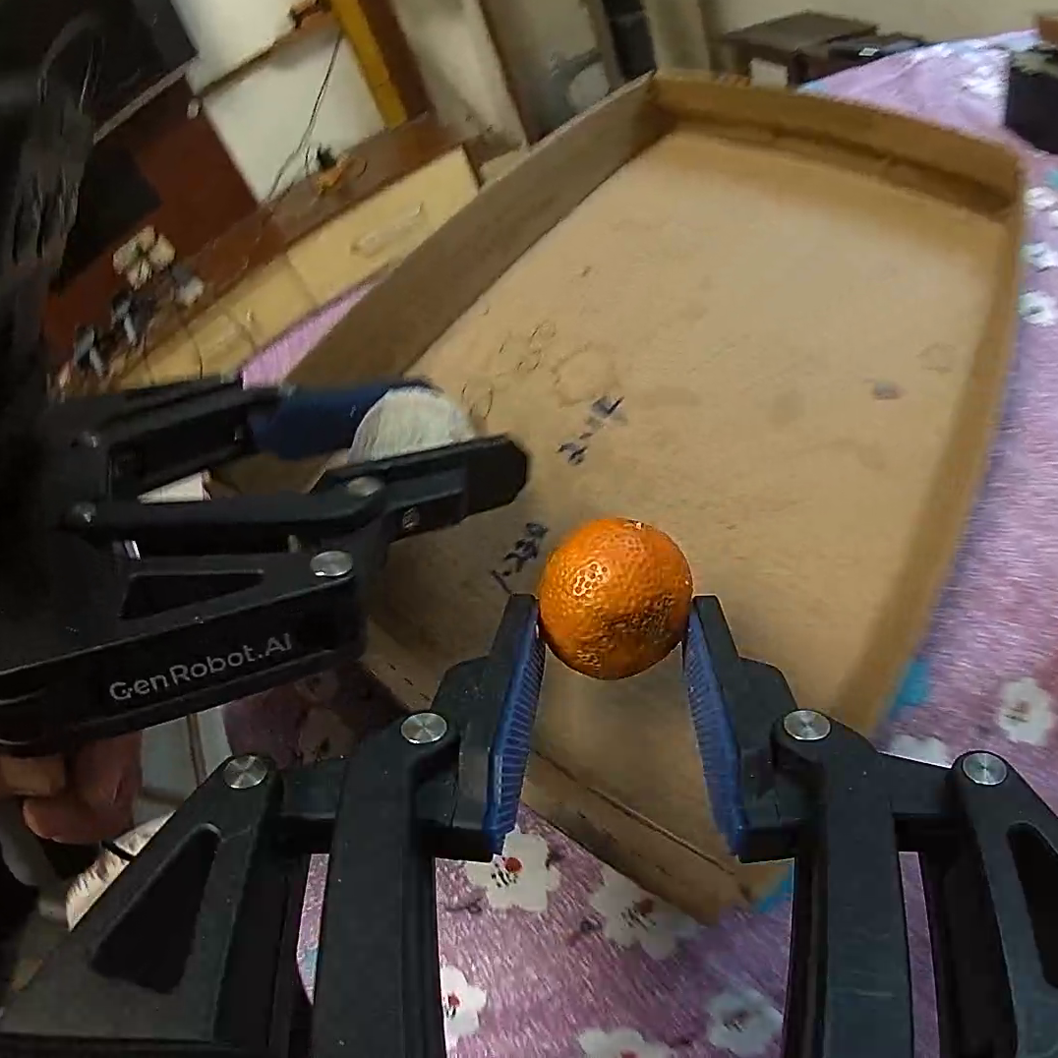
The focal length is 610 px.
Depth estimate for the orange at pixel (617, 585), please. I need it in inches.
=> 4.2 in.
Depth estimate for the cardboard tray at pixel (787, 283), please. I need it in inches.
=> 8.8 in.
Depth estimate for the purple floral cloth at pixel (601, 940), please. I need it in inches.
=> 4.4 in.
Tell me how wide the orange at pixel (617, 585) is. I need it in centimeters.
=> 2.9 cm.
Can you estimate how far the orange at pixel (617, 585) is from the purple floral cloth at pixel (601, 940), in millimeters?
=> 94 mm.
